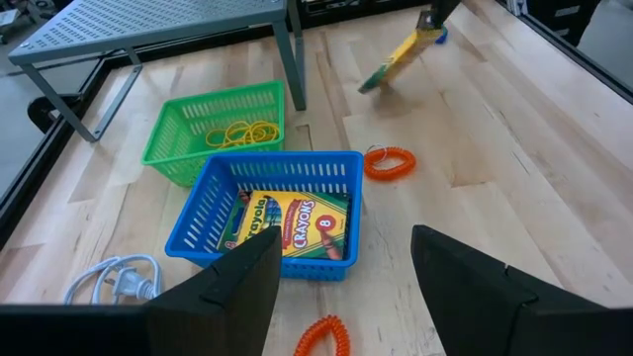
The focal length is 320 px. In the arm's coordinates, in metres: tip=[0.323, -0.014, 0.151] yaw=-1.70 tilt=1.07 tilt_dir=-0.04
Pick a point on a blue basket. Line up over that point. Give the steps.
Blue basket: pixel (277, 214)
Going straight down, the gripper lands at: (368, 355)
Error right in the image: about -0.073 m
Error up in the image: about 0.117 m
Image right, in the arm's axes = (cos(yaw), sin(yaw)) = (cos(-1.70), sin(-1.70)) = (-0.129, -0.992)
Image up, in the arm's axes = (-sin(yaw), cos(yaw)) = (0.992, -0.129)
Move = error right * image right + error up * image up = -0.073 * (-0.129, -0.992) + 0.117 * (0.992, -0.129) = (0.125, 0.057) m
Target = tip + move = (0.323, -0.014) + (0.125, 0.057) = (0.448, 0.043) m
Distance to move = sqrt(0.125^2 + 0.057^2) = 0.137 m
Lined up before moving (within 0.02 m)? 0.137 >= 0.02, so no
